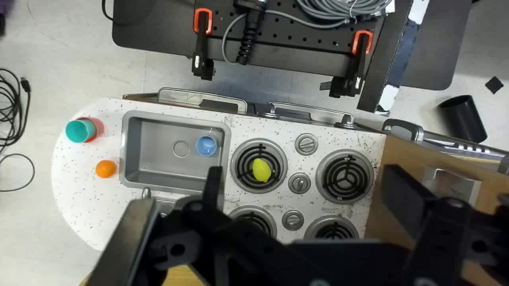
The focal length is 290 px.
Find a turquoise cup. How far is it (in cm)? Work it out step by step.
Position in the image: (80, 131)
Endpoints: (81, 119), (81, 142)
Apparent size = 142 - 119 = 23 px
Real size ~ 4.8 cm
Distance = focal length * real size / apparent size = 290 * 4.8 / 23 = 60.5 cm
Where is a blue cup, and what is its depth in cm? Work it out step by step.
Position in the image: (206, 145)
Endpoints: (196, 146), (216, 146)
Apparent size = 216 - 196 = 20 px
Real size ~ 4.8 cm
Distance = focal length * real size / apparent size = 290 * 4.8 / 20 = 69.6 cm
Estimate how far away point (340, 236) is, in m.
0.699
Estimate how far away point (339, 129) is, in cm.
66.6
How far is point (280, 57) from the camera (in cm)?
50.3
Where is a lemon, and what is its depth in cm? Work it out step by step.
Position in the image: (261, 169)
Endpoints: (251, 166), (271, 174)
Apparent size = sqrt((271 - 251)**2 + (174 - 166)**2) = 22 px
Real size ~ 4.7 cm
Distance = focal length * real size / apparent size = 290 * 4.7 / 22 = 62.0 cm
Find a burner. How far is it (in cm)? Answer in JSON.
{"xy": [242, 166], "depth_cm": 67.0}
